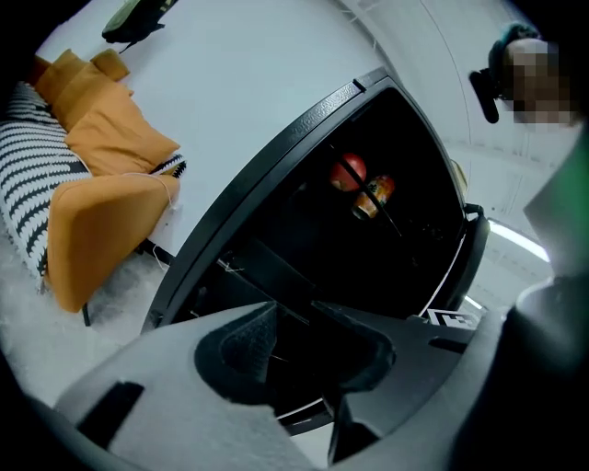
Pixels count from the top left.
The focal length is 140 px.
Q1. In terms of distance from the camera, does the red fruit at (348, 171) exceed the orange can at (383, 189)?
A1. nope

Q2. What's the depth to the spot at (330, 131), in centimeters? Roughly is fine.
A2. 12 centimeters

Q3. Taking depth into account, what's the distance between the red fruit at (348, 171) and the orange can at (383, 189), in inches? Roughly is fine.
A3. 5 inches

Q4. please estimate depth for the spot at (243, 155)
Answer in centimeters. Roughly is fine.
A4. 66 centimeters

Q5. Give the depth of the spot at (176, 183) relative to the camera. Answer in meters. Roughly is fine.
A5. 0.56 meters

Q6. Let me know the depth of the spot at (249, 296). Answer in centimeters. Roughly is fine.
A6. 44 centimeters

